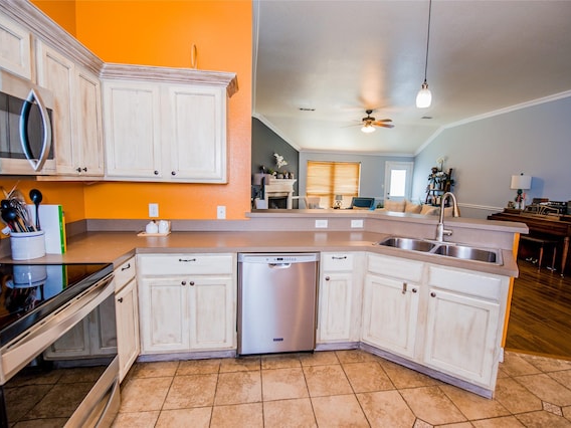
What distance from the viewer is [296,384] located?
2.00 metres

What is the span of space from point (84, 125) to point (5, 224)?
0.76 m

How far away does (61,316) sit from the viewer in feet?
3.99

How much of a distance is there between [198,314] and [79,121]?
1534 millimetres

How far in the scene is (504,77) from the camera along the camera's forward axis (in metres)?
4.17

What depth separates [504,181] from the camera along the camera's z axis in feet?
19.3

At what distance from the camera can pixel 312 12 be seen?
2.74m

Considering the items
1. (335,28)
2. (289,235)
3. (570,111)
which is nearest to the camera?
(289,235)

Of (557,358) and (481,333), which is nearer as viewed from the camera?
(481,333)

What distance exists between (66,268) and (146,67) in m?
1.49

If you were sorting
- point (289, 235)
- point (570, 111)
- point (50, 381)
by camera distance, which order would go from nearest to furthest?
point (50, 381)
point (289, 235)
point (570, 111)

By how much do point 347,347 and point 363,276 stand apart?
2.09 feet

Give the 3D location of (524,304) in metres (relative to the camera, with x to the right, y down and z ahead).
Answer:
(2.84, 1.08, 3.27)

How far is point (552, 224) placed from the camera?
436 cm

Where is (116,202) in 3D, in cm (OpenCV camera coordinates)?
(-147, -10, 260)

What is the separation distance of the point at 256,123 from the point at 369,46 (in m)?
3.96

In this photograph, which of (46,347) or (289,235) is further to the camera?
(289,235)

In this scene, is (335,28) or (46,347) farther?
(335,28)

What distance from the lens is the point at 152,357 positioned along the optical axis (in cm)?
223

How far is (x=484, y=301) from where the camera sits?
5.83ft

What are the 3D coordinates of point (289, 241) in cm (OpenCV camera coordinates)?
(3, 22, 230)

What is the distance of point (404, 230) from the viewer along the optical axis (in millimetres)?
2599

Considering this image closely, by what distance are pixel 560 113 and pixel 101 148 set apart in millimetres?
6780
